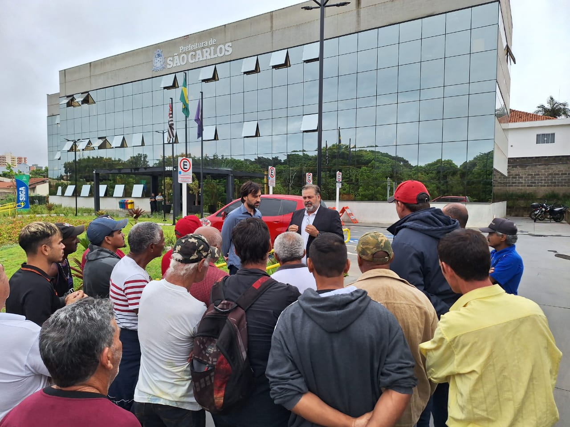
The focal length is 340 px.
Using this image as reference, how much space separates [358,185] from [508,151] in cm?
1890

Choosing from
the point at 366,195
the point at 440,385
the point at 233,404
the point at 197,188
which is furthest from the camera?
the point at 197,188

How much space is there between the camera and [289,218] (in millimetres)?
10023

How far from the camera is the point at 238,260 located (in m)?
4.61

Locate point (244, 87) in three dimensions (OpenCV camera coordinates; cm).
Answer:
(-362, -1123, 3011)

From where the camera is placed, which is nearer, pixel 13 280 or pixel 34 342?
pixel 34 342

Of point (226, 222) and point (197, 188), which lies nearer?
point (226, 222)

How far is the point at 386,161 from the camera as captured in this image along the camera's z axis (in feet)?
80.9

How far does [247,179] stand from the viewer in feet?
107

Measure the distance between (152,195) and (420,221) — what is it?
31.5 m

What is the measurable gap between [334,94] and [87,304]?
1066 inches

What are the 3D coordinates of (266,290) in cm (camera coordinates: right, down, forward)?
(-11, 45, 197)

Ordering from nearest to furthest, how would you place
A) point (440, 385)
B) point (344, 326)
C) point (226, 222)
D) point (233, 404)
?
point (344, 326)
point (233, 404)
point (440, 385)
point (226, 222)

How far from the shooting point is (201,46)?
3183cm

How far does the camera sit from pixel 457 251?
1.79 metres

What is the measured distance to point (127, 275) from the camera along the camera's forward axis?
2652mm

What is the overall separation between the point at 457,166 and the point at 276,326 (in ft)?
78.3

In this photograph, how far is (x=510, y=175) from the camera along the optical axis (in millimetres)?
33125

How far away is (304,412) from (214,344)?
0.59 meters

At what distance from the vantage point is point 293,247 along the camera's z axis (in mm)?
2496

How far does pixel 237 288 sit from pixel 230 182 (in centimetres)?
2569

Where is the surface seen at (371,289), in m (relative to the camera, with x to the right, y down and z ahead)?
(0.50, 0.44, 1.97)

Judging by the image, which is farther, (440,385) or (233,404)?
(440,385)
